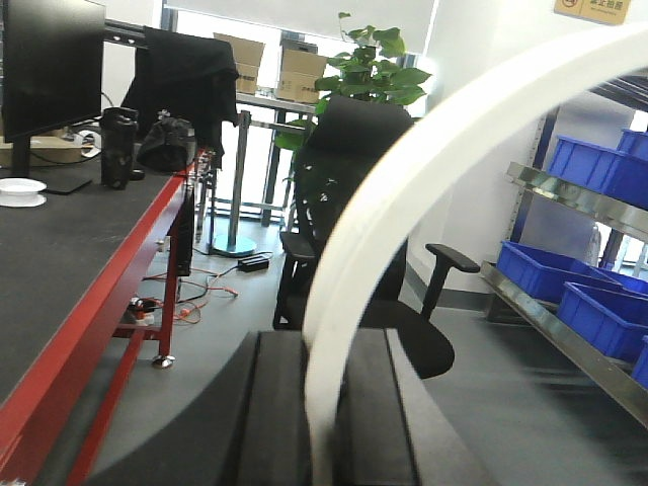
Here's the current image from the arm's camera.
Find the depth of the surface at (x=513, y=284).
Roughly 231.0 centimeters

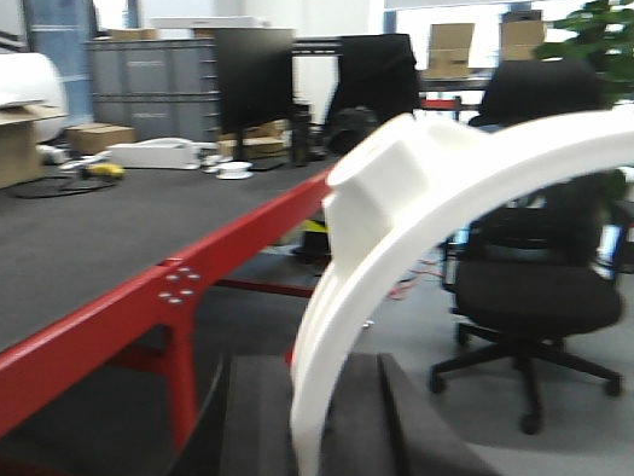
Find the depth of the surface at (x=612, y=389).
Roughly 197.9 centimeters

